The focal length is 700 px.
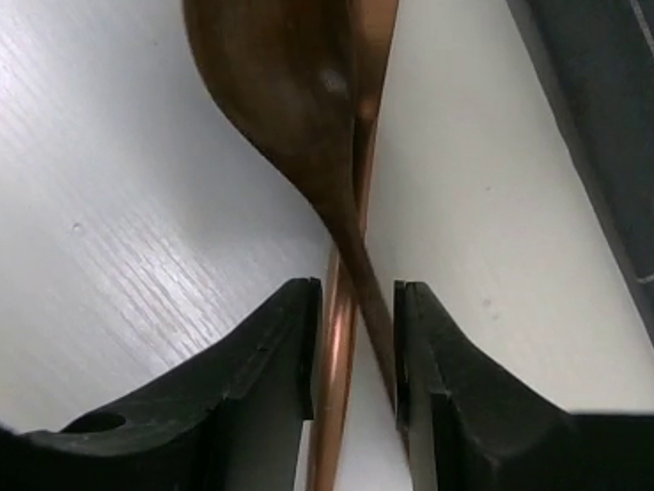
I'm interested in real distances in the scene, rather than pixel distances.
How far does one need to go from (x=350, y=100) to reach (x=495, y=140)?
0.049 m

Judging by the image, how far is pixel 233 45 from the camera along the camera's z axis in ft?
0.396

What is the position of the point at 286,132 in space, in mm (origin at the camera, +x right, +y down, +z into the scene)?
(-7, -21, 127)

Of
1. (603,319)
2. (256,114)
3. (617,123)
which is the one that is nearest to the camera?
(256,114)

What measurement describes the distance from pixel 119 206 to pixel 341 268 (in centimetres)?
5.2

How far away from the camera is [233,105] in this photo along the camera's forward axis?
126 millimetres

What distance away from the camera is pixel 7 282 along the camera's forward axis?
16.1 centimetres

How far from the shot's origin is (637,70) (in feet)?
0.495

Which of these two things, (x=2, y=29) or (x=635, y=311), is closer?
(x=2, y=29)

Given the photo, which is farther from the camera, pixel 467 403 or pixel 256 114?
pixel 256 114

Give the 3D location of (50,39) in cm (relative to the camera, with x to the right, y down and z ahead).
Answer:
(-5.5, -4.1, 14.0)

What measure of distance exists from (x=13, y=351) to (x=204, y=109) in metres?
0.074

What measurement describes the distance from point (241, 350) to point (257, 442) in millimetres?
15

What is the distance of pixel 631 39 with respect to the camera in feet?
0.485

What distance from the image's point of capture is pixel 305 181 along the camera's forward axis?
0.132 meters

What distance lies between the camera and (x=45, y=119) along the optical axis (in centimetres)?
14.6

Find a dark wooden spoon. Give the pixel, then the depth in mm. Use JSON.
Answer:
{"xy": [270, 18], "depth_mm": 119}

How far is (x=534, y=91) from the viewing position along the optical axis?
6.18 inches
